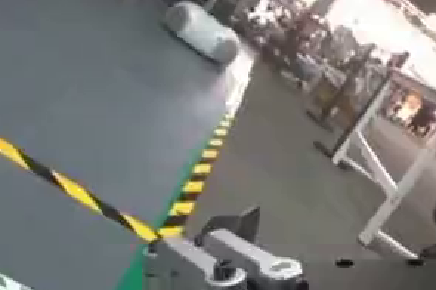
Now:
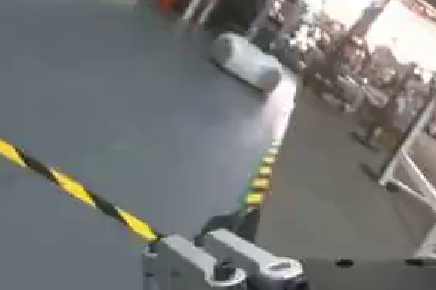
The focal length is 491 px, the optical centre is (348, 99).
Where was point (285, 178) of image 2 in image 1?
[237, 151]
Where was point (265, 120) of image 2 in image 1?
[218, 93]
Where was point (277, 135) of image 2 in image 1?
[230, 108]
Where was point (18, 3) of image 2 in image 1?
out of view
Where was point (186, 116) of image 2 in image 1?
[135, 82]
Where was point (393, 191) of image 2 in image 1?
[345, 170]
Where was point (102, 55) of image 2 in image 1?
[46, 14]
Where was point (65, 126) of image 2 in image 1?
out of view
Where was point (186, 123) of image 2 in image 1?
[134, 90]
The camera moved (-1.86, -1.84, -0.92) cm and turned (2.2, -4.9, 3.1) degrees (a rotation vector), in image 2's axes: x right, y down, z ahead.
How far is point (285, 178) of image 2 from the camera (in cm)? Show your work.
Match in image 1: (237, 151)
Lens distortion: small
Corrected for the turn = (237, 151) rotated by (-2.2, 4.9, -3.1) degrees = (283, 174)
Parallax in y = 174 - 178 = -4 px, too small to triangulate
Estimated depth ~ 238.7 cm
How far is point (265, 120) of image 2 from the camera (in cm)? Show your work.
Match in image 1: (218, 93)
Lens distortion: small
Corrected for the turn = (218, 93) rotated by (-2.2, 4.9, -3.1) degrees = (262, 118)
Parallax in x = 262 - 265 = -3 px, too small to triangulate
Estimated depth ~ 334.2 cm
